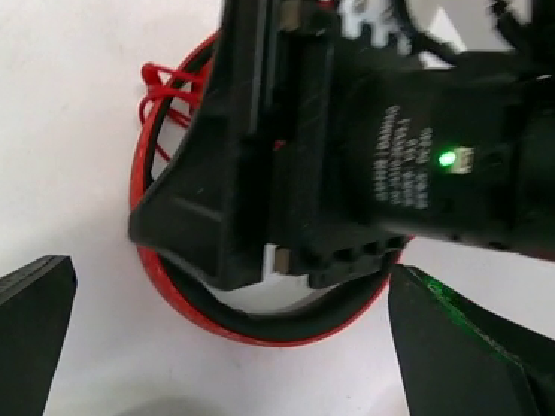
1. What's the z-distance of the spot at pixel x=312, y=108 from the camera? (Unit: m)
0.184m
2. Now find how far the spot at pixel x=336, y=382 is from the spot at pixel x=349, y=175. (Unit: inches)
7.8in
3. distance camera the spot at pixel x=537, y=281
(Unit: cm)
45.3cm
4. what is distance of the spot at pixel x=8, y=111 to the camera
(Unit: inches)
12.1in
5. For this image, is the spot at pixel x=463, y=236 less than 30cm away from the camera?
yes
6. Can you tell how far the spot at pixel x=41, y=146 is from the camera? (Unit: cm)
30.9cm
